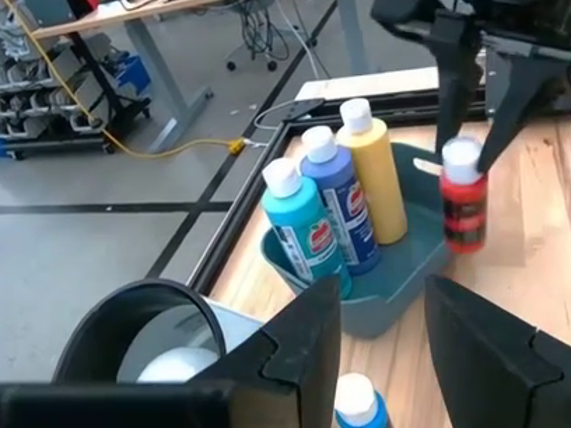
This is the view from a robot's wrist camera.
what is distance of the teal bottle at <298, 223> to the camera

38.6 cm.

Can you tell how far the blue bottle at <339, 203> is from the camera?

41.4 cm.

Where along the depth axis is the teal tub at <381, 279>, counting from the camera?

46.3 cm.

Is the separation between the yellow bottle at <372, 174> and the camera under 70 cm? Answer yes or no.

Yes.

